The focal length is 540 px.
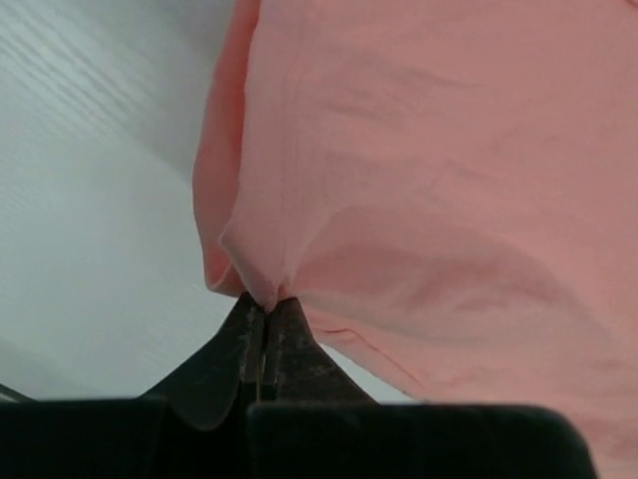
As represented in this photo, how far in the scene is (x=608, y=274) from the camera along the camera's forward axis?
0.997 ft

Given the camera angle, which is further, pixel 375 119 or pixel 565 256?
pixel 565 256

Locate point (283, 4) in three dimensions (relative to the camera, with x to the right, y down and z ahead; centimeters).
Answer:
(-1.4, -9.2, 21.2)

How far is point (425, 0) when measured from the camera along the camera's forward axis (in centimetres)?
21.9

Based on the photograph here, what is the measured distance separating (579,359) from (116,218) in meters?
0.275

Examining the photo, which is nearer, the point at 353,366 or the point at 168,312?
the point at 168,312

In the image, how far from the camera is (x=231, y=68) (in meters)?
0.221

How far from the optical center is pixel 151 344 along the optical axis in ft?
0.937

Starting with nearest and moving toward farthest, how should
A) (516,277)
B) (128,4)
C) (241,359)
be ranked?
1. (241,359)
2. (128,4)
3. (516,277)

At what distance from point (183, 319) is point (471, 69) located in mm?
184

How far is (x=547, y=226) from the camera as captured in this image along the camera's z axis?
0.923ft

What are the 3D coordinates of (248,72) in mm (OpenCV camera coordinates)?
(-29, -68, 220)

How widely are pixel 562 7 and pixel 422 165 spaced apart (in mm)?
86

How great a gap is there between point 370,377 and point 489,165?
0.457 feet

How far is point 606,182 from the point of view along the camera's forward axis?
10.86 inches

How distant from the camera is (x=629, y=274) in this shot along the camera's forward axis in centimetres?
30.7

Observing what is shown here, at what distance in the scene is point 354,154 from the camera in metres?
0.245

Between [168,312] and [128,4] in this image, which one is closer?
[128,4]

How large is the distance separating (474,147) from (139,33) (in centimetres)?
15.5

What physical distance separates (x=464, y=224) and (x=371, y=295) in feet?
0.190

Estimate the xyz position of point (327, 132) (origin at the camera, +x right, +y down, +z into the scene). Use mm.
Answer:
(3, -47, 239)

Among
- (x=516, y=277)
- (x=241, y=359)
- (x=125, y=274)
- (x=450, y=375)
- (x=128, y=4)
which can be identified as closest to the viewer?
(x=241, y=359)

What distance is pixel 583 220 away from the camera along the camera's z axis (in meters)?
0.284
